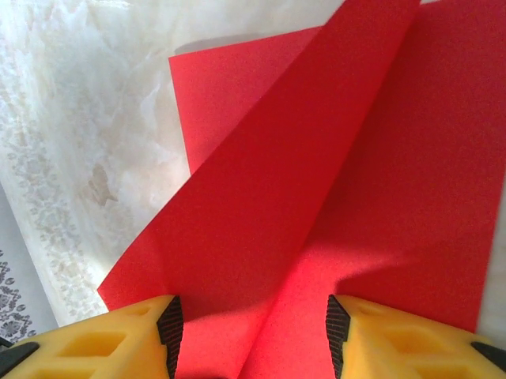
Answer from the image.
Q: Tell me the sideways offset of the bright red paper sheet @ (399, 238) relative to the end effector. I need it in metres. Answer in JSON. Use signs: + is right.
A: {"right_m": 0.034}
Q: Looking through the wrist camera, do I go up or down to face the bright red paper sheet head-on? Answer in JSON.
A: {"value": "up"}
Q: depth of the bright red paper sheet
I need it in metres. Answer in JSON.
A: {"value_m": 0.073}
